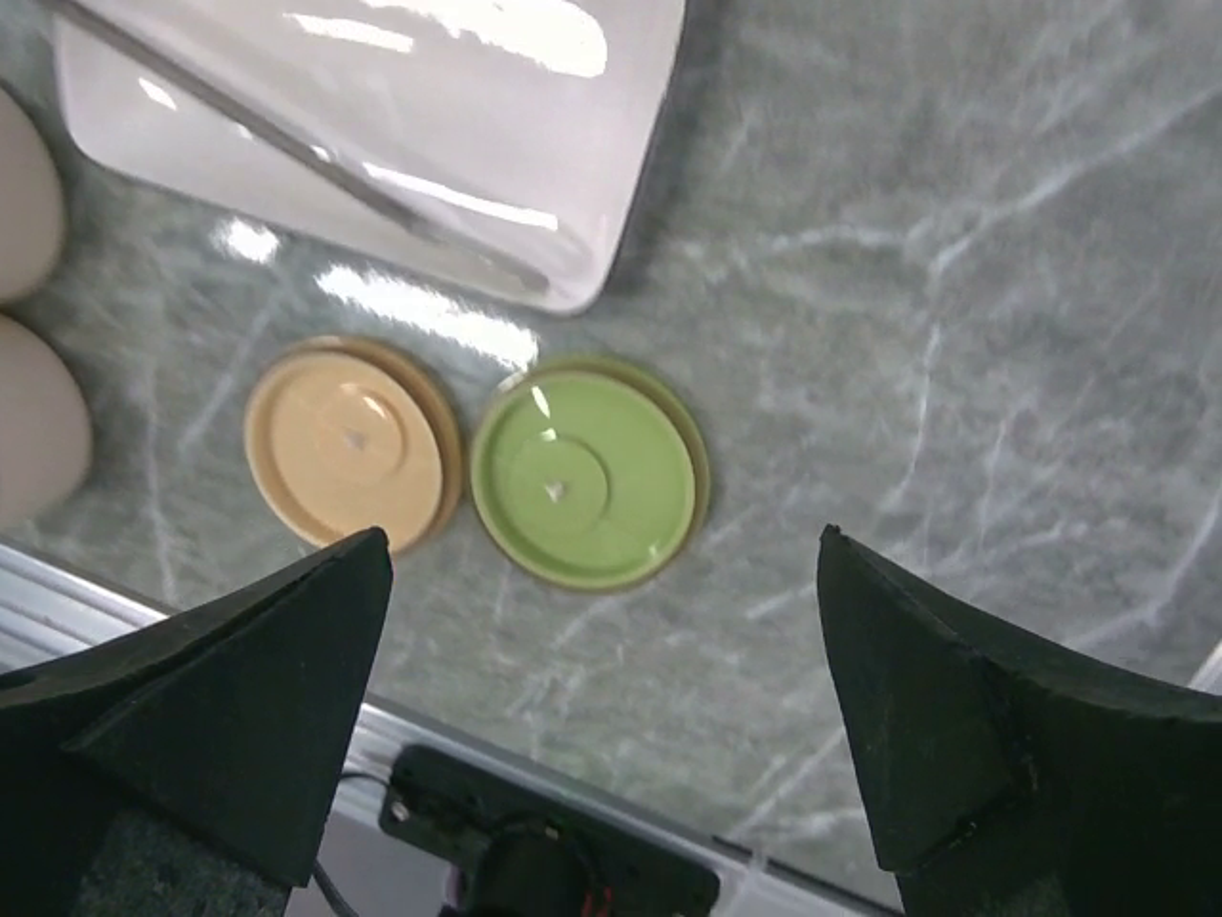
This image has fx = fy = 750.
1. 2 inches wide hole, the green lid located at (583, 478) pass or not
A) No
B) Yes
A)
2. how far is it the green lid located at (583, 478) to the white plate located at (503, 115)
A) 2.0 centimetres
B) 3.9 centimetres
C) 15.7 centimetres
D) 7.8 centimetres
C)
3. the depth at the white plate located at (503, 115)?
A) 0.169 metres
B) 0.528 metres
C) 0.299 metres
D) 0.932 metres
C)
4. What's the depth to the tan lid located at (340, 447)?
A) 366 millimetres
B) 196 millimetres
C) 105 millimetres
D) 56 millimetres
A)
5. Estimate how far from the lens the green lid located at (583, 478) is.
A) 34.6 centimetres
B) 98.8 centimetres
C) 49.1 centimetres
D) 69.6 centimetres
A)
